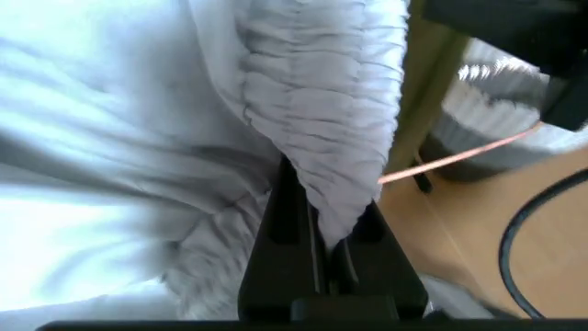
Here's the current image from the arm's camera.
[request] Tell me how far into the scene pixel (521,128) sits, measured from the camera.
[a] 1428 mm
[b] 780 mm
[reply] b
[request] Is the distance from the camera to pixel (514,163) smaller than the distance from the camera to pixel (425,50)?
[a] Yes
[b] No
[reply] b
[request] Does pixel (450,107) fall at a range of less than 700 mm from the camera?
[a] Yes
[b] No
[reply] b
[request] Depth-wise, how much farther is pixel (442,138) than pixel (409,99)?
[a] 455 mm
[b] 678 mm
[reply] a
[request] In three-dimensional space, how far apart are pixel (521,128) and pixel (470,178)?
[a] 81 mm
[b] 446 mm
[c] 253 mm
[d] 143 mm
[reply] c
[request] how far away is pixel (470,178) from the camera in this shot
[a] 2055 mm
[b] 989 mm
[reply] b
